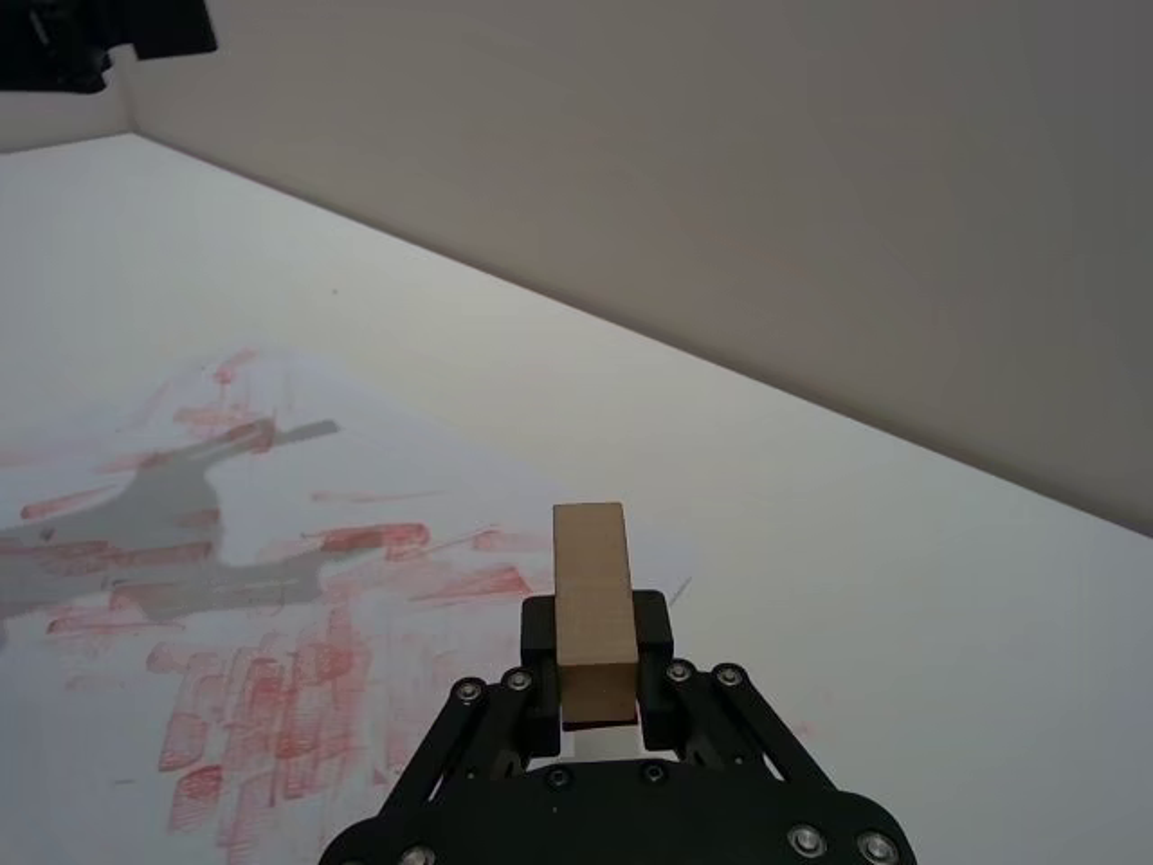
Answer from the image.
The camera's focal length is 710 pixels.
Operator: the stamp broader than 2.8cm
Robot: Nope
Operator: Longest side of the stamp — how long (centimetres)? Digits only.
Robot: 5.0
Operator: Compute the depth of the stamp in camera coordinates. [centimetres] Digits only.
Robot: 15.5
